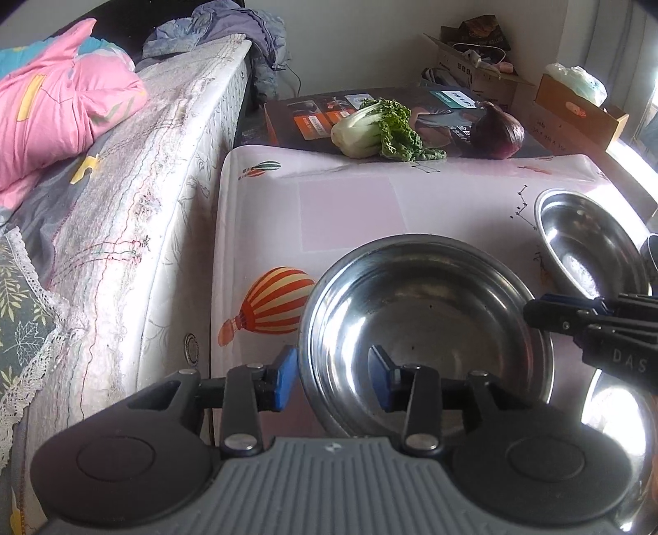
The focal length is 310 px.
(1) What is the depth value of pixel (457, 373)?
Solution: about 16.7 centimeters
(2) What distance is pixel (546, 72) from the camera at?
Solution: about 61.2 centimeters
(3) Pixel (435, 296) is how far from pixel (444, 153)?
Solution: about 31.7 centimeters
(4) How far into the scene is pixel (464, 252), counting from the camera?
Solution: about 17.9 centimeters
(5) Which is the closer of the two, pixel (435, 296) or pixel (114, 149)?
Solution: pixel (435, 296)
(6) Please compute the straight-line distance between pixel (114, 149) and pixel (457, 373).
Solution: about 49.5 centimeters
